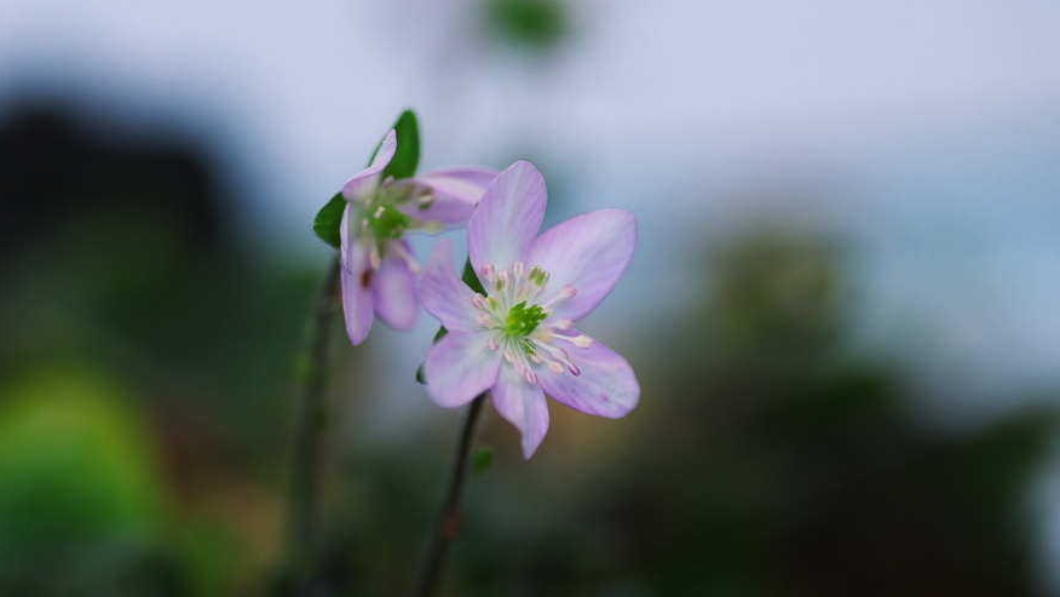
How wide is the flower center at pixel (528, 320), for grasping purposes, in metres?
Something like 0.012 m.
Please, the length of the pink flower at pixel (529, 310), in metres?
Around 0.024 m long.
